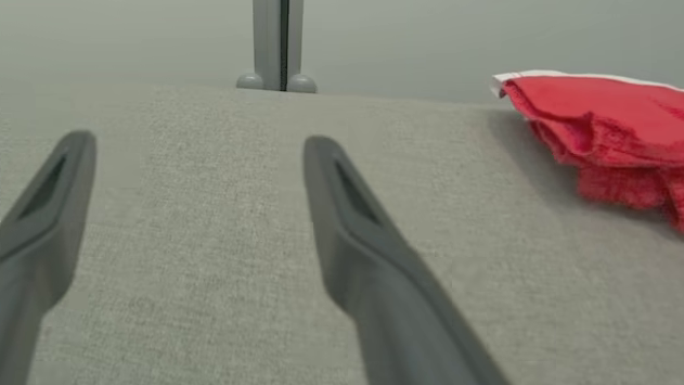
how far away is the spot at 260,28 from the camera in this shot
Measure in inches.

Around 26.0 in.

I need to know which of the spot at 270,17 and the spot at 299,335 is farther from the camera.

The spot at 270,17, by depth.

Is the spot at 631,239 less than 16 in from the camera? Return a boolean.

True

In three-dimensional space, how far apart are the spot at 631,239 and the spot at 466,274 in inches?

Roughly 3.6 in.

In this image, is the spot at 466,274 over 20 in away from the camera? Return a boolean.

False

